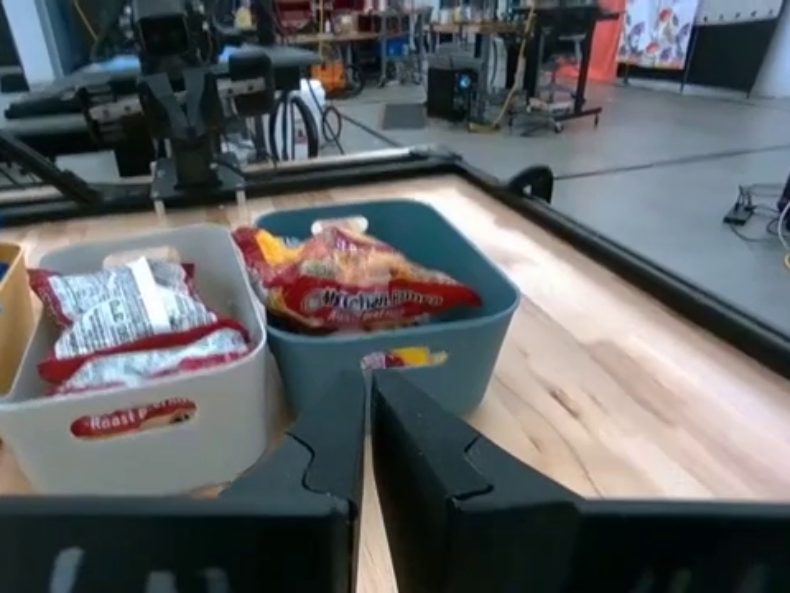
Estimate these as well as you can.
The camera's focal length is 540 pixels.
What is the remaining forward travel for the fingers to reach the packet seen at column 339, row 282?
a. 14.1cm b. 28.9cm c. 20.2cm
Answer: c
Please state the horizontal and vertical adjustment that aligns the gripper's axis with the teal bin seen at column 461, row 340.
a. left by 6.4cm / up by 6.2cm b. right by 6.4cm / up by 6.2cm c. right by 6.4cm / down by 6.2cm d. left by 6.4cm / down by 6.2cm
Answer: c
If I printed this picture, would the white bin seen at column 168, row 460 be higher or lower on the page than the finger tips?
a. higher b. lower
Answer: b
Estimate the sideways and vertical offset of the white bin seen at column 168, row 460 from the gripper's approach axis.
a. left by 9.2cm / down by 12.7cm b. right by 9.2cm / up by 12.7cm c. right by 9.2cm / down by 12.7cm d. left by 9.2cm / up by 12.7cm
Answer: a
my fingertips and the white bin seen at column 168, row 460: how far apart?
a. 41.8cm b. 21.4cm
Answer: b
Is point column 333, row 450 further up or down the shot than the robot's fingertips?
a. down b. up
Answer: a
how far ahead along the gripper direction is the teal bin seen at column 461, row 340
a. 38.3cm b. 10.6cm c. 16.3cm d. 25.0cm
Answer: c
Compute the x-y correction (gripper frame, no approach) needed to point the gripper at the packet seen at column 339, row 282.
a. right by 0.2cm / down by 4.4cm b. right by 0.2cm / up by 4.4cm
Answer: a
